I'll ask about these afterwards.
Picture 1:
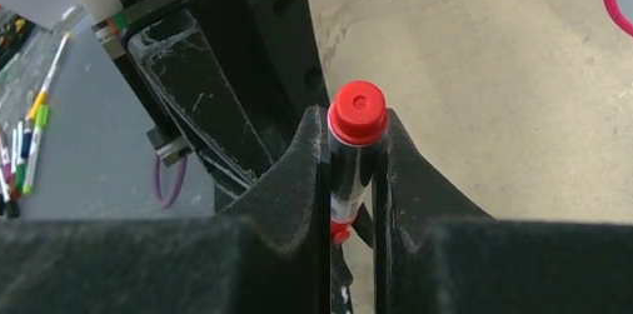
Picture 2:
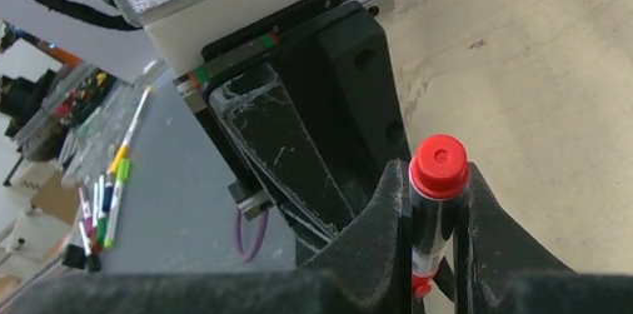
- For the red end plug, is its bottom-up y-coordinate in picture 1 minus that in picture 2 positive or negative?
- Positive
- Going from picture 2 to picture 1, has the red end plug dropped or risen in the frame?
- Risen
